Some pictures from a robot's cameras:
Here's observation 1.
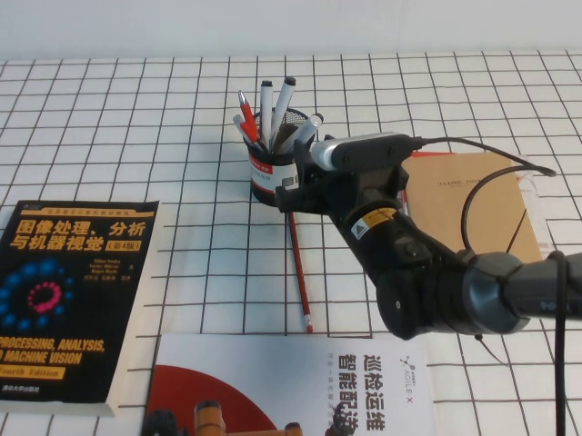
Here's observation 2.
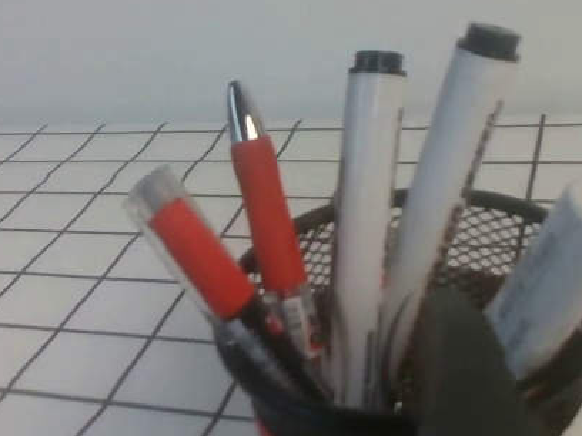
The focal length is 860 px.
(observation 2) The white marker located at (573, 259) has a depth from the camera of 0.153 metres.
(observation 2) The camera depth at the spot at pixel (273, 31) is 0.512 metres.
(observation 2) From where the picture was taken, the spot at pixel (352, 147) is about 0.219 metres away.
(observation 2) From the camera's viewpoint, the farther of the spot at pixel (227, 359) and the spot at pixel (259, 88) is the spot at pixel (259, 88).
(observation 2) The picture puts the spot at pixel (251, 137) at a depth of 0.213 metres.
